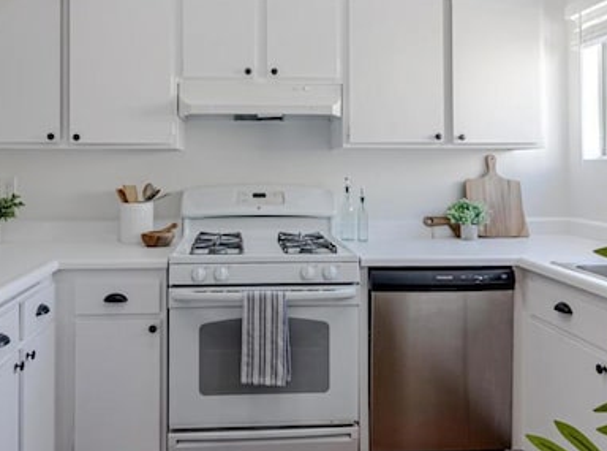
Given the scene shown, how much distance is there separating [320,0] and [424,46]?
541mm

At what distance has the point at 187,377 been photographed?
2464 mm

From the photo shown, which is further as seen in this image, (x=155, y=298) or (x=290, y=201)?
(x=290, y=201)

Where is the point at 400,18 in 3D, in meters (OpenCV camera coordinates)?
(0.46, -0.98, 2.74)

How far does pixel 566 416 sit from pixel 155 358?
156 cm

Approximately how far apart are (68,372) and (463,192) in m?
2.02

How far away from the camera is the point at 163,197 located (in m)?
3.05

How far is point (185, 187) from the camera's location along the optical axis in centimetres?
306

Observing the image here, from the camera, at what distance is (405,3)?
2734 mm

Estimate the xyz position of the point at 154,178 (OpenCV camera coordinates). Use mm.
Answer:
(-745, -243, 3046)

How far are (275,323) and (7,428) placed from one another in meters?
0.93

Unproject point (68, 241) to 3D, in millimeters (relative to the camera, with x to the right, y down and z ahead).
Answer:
(-1127, 69, 2988)

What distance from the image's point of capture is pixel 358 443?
252 cm

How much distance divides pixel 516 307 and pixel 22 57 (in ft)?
7.94

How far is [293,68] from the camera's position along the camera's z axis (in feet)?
9.00

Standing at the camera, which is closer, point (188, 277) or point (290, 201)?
point (188, 277)

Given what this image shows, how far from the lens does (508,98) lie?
2803mm

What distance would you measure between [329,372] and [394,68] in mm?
1399

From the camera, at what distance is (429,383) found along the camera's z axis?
251 cm

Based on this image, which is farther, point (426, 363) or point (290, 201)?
point (290, 201)

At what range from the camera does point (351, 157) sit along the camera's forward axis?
3.08 metres
